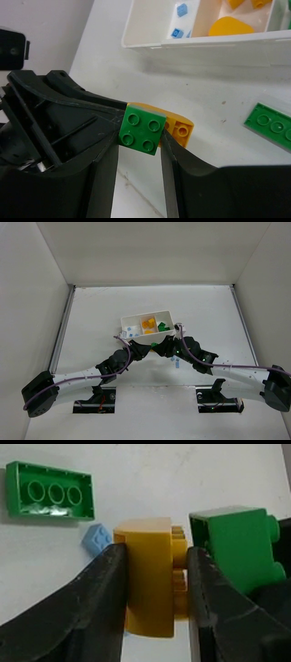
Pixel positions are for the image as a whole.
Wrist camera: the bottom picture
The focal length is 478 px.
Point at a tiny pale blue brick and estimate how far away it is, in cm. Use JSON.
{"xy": [95, 536], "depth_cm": 32.4}
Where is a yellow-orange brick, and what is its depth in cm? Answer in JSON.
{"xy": [150, 577], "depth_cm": 14.4}
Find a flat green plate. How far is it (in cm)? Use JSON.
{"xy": [49, 492], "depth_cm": 29.0}
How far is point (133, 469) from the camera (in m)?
0.389
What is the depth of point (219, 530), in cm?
14.9
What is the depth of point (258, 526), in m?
0.153
